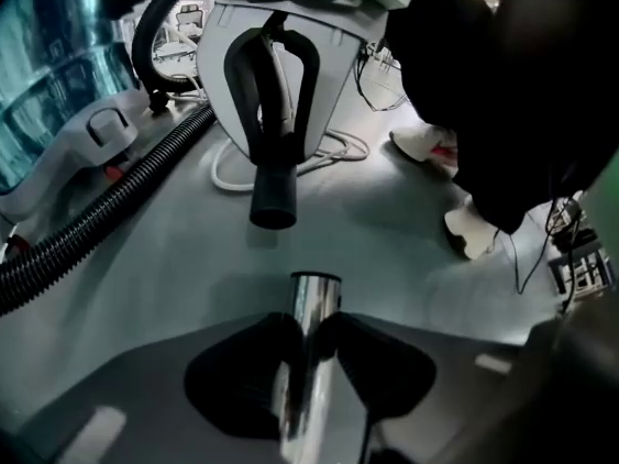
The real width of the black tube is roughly 2.8 cm.
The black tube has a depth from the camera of 10.2 cm.
